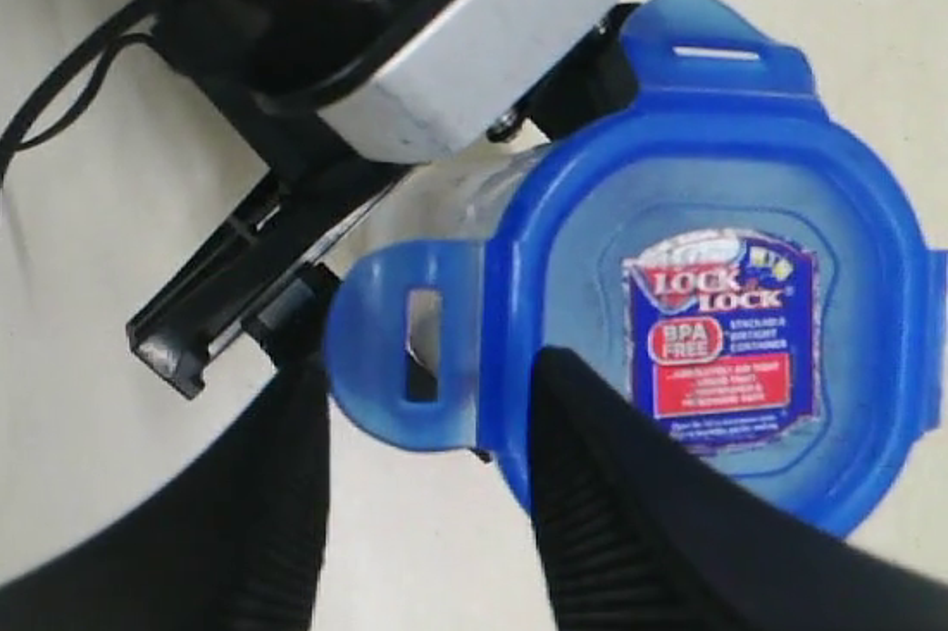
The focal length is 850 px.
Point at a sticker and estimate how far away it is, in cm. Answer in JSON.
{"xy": [724, 326], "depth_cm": 16.2}
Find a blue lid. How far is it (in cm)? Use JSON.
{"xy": [712, 243], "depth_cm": 16.1}
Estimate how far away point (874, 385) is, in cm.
17.1
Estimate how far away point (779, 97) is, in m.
0.166
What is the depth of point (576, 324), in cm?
15.5
